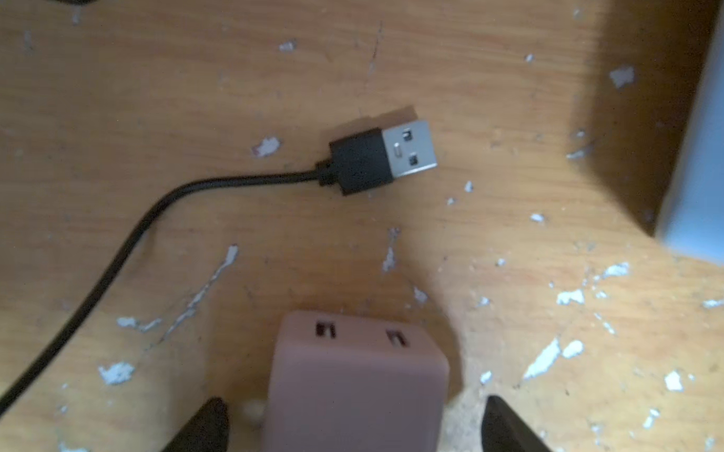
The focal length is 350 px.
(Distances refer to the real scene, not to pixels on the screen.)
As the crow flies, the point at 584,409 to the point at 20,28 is 18 cm.
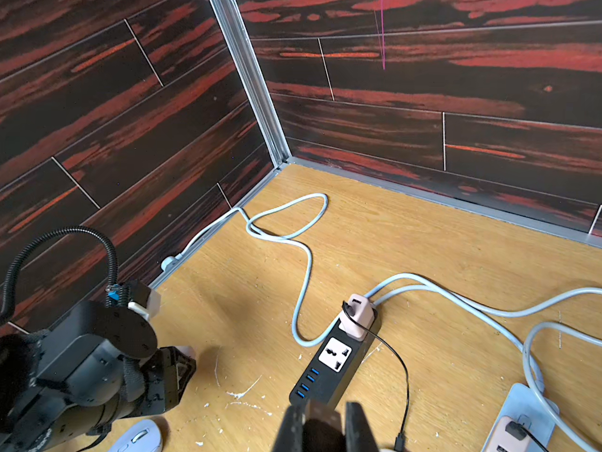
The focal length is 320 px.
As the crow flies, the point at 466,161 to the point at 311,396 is 42 cm.
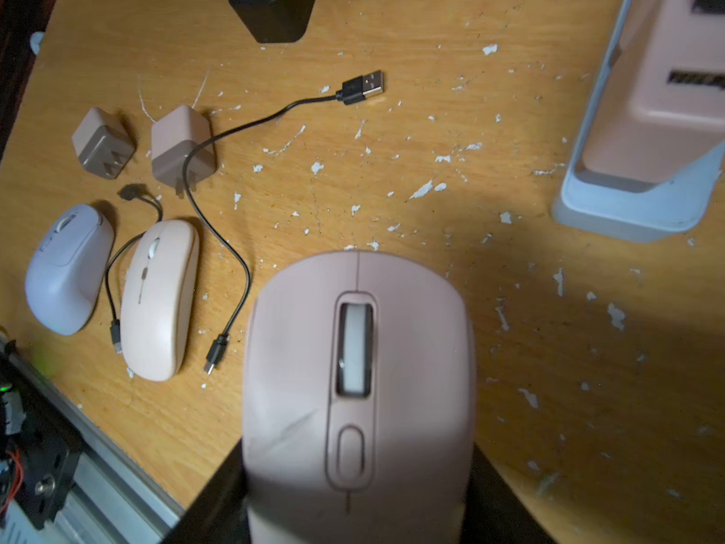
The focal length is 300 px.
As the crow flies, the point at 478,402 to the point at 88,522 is 30 cm.
